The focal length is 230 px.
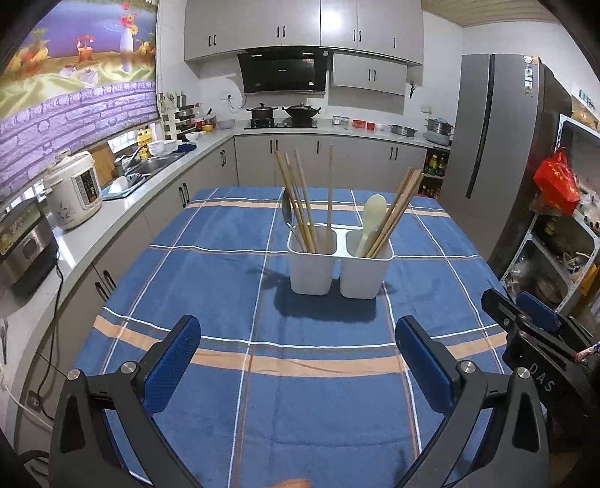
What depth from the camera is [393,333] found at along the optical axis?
1.029 ft

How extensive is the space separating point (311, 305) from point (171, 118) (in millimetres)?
2024

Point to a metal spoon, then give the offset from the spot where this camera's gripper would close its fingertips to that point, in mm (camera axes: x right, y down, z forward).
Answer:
(287, 212), offset (-17, -91, 214)

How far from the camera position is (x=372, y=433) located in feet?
0.648

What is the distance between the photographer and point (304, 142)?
79.85 inches

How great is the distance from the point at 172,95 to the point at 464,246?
242.8 centimetres

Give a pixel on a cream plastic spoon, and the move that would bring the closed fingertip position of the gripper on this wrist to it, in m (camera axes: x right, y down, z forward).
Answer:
(371, 222), offset (0.116, -0.080, 0.222)

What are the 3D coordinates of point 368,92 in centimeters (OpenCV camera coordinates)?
(79.1, -179.5, 209.1)

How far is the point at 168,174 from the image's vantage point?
98.9 centimetres

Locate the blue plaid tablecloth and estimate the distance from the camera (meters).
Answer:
[210, 263], 0.430 meters

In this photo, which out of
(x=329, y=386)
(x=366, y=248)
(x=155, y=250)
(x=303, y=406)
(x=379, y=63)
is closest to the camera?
(x=303, y=406)

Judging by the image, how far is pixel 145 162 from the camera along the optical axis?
1.263m

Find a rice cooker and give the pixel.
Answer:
[75,188]

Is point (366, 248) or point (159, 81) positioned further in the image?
point (159, 81)

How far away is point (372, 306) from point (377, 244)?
0.101m

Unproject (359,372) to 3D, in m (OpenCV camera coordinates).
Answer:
(0.081, 0.162, 0.268)

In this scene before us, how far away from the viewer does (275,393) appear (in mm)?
245

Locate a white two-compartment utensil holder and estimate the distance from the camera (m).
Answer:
(361, 275), 0.331 m

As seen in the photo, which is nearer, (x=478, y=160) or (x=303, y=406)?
(x=303, y=406)

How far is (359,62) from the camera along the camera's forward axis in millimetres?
1682

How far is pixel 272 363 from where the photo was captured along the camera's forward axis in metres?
0.278

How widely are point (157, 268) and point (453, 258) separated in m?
0.656
